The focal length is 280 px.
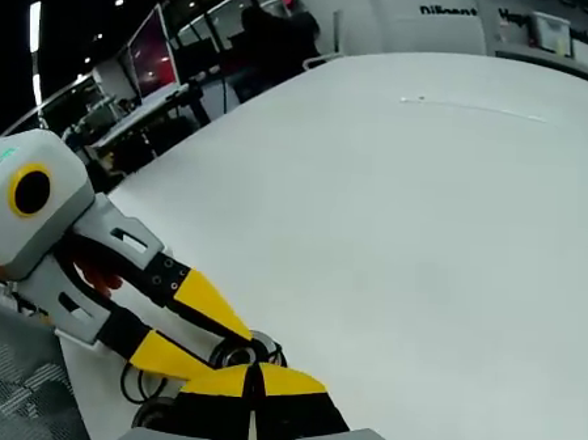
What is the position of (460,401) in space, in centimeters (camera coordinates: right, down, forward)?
(8.7, 8.6, 9.7)

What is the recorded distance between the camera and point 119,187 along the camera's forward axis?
1.619 feet

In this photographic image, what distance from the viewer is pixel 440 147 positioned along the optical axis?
0.903ft

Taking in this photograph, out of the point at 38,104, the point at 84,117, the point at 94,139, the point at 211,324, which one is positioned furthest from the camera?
the point at 38,104

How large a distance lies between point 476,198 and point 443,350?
0.139 metres

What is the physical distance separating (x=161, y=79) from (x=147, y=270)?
676mm

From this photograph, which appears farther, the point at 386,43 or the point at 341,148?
the point at 386,43

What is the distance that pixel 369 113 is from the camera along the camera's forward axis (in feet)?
1.325

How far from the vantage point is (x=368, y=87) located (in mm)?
531

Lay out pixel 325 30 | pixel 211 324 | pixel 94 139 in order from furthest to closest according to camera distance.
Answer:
pixel 325 30 → pixel 94 139 → pixel 211 324

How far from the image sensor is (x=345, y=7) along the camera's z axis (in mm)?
1726

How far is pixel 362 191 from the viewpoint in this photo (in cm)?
24.9

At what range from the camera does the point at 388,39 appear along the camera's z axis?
1.718 metres

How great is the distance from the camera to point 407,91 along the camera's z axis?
0.457 metres

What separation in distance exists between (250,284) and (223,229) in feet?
0.272

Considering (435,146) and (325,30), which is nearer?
(435,146)

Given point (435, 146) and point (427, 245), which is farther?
point (435, 146)

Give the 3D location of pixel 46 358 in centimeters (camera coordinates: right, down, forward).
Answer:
(-24.7, 14.4, 17.1)

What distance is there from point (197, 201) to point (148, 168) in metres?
0.290

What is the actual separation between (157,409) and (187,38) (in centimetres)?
430.1

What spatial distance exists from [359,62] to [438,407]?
0.992 m

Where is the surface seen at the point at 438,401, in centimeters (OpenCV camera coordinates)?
(7.5, 8.7, 10.2)

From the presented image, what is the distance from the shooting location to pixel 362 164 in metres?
0.287
